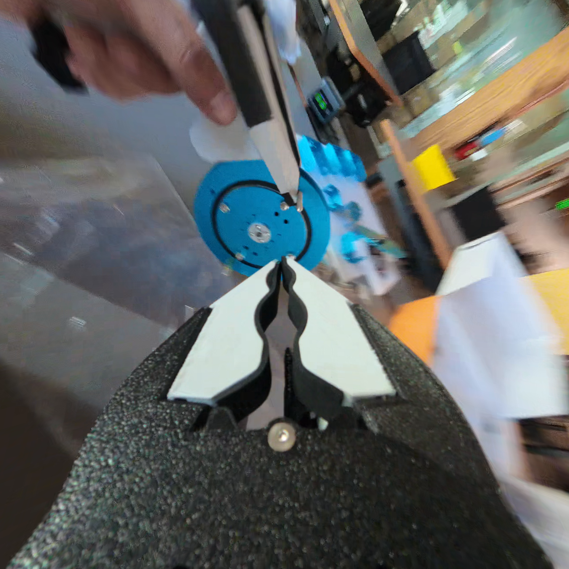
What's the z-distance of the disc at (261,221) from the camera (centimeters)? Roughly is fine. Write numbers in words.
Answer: Twenty centimetres
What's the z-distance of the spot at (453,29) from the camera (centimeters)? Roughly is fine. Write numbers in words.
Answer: Three hundred thirteen centimetres
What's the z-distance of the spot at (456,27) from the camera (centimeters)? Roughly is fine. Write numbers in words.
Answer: Three hundred eleven centimetres
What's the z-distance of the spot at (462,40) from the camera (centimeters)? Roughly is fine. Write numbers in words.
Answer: Three hundred twelve centimetres
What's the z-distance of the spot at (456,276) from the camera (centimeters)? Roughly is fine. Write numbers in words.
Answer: Fifty-three centimetres
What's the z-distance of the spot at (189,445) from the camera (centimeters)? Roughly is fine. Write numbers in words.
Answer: Five centimetres
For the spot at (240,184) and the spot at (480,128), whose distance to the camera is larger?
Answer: The spot at (480,128)
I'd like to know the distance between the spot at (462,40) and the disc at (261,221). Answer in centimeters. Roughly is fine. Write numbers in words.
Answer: Four hundred eighty-seven centimetres
